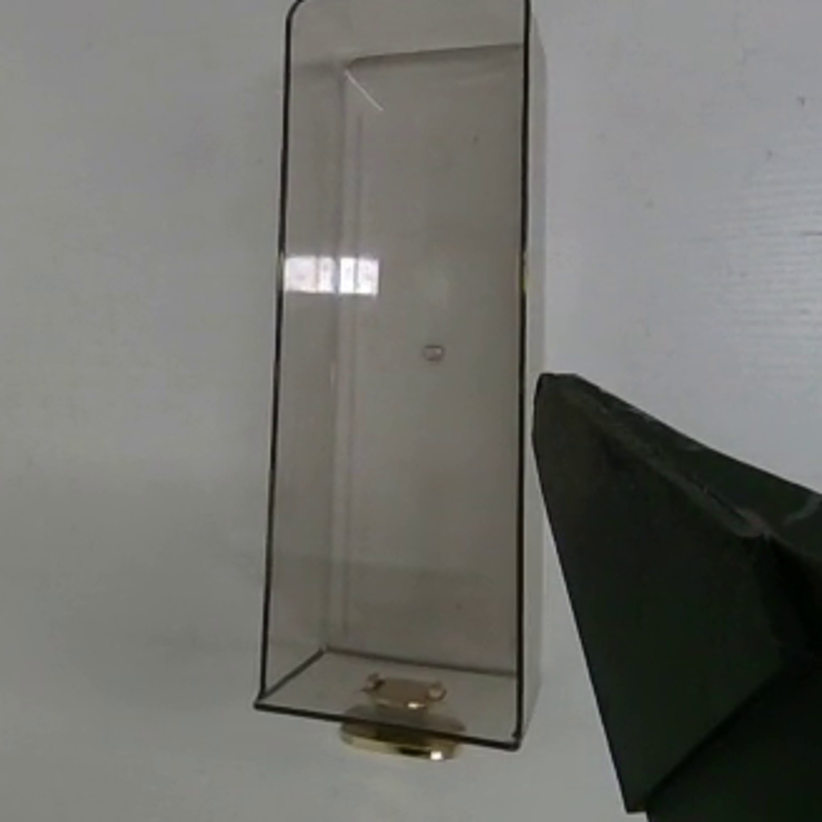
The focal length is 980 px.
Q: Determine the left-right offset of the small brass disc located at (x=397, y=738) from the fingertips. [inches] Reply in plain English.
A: 1.7 in to the right or so.
